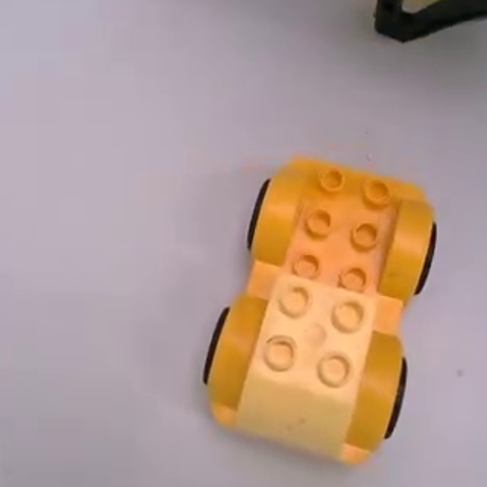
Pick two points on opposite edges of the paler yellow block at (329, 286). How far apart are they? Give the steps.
Actual span ≈ 9.3 cm
Endpoints: (287, 443), (361, 172)
Span in the image = √((361 - 287)² + (443 - 172)²) = 281 px
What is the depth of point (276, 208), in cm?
19.3
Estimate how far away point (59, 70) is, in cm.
24.8
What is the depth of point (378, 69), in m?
0.246
